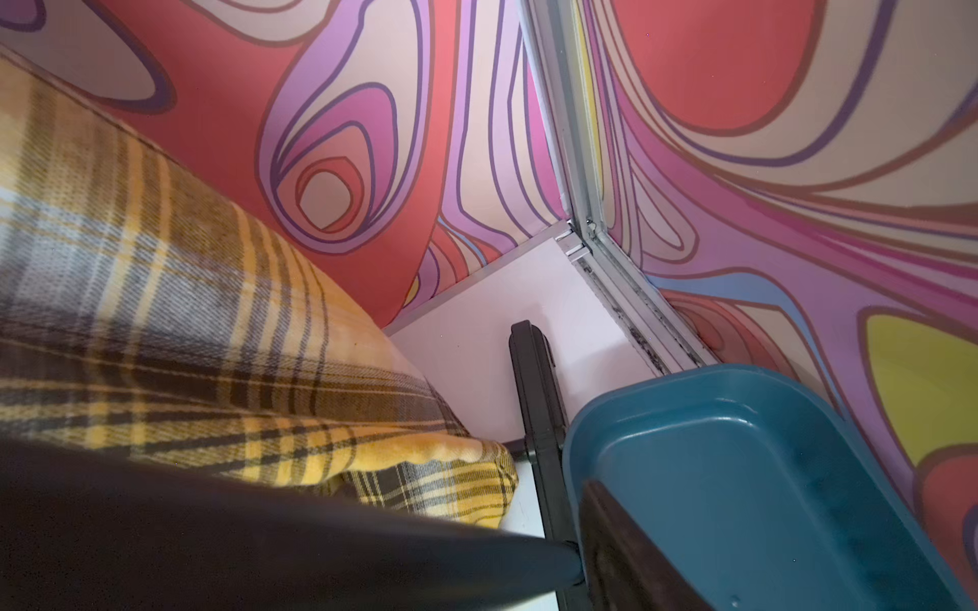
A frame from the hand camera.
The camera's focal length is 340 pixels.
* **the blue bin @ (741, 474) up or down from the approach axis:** down
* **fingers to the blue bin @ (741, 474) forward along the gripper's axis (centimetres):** 11
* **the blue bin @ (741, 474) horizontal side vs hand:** right
